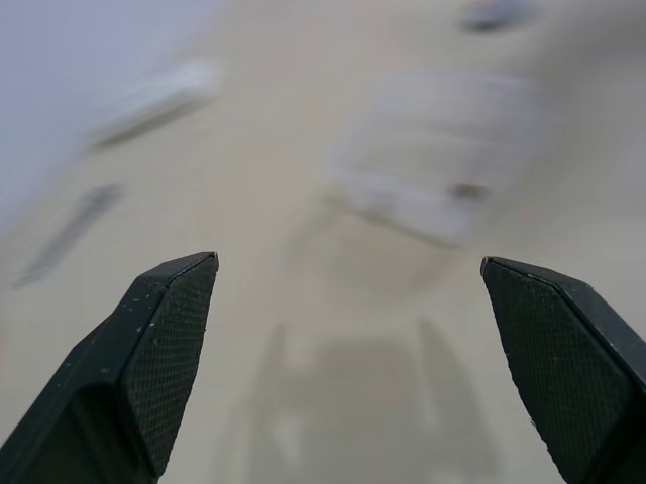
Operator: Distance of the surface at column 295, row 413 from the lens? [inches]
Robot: 7 in, roughly.
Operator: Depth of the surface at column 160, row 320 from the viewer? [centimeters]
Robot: I'd say 7 cm.
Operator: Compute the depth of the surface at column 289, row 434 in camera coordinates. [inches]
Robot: Approximately 7 in.
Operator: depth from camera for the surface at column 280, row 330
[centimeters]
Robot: 22 cm from the camera.
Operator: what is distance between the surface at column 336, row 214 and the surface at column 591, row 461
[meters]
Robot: The distance is about 0.20 m.
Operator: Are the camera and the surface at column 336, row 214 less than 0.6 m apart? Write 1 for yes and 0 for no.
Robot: 1
